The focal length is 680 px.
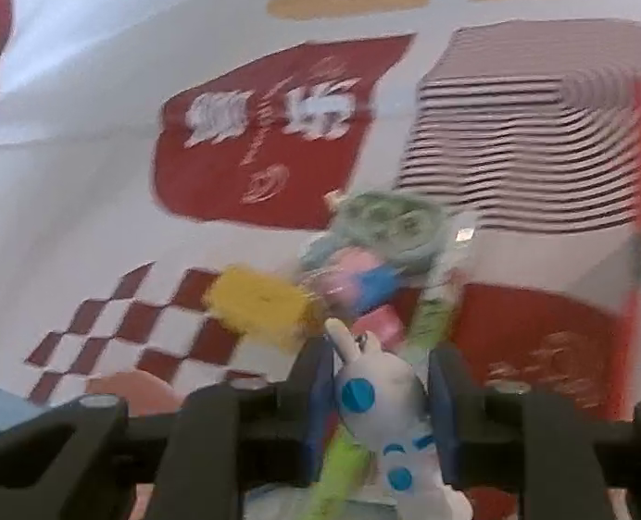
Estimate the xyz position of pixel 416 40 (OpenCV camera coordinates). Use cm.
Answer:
(7.8, -18.2, 54.7)

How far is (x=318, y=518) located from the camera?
12.52 inches

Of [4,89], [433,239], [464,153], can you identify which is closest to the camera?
[433,239]

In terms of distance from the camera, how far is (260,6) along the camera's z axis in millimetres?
691

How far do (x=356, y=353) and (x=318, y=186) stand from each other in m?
0.358

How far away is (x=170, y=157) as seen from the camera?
0.578 m

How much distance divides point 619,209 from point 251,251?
0.239 m

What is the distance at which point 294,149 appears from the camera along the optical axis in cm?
51.5

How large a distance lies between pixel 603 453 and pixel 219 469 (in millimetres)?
49

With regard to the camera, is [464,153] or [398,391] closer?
[398,391]

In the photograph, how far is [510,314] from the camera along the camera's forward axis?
1.156 feet

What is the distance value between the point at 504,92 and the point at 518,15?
115 mm

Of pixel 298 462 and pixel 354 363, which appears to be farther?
pixel 354 363

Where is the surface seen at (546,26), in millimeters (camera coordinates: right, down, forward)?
(173, -179, 491)

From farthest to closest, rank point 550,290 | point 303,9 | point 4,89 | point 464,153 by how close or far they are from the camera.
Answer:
point 4,89
point 303,9
point 464,153
point 550,290

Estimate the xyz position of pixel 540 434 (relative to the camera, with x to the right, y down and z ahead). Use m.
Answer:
(0.027, 0.023, 0.083)

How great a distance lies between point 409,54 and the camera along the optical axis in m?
0.537

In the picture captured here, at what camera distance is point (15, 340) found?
1.690ft

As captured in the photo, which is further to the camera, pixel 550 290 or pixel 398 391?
pixel 550 290

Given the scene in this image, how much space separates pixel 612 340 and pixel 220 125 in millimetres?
372

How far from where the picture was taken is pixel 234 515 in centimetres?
6.7

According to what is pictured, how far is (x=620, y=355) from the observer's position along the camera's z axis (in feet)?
0.683

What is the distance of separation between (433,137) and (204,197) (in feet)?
0.594
